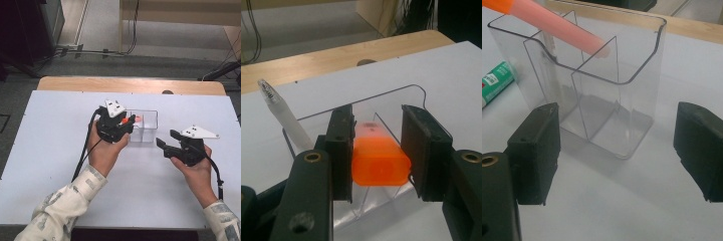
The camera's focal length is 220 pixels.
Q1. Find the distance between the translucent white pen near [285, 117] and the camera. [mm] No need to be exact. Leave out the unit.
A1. 146

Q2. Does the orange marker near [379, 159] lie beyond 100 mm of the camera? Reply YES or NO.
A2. NO

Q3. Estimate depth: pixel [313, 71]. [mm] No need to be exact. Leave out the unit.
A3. 402

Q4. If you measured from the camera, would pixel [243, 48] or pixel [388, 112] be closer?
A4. pixel [388, 112]

